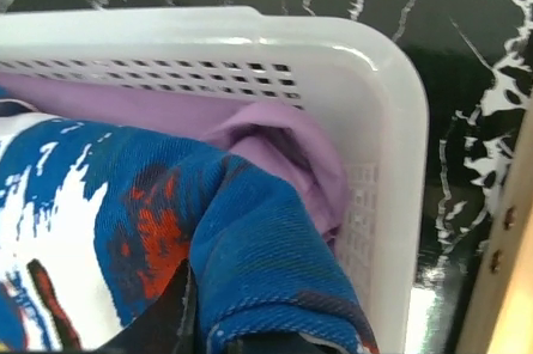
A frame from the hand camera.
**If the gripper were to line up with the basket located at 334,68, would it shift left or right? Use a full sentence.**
Aligning the TCP with the basket located at 334,68 requires a shift to the right.

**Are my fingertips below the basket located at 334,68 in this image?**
Yes.

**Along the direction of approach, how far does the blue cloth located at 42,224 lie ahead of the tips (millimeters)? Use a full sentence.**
Only counting the approach direction, the blue cloth located at 42,224 is forward of the fingertip plane by 10 millimeters.

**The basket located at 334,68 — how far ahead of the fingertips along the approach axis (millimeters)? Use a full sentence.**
The along-axis distance from the fingertips to the basket located at 334,68 works out to 67 millimeters.

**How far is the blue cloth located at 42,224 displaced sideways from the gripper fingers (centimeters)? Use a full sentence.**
Measured left/right from the fingertips, the blue cloth located at 42,224 sits 5.4 centimeters to the left.

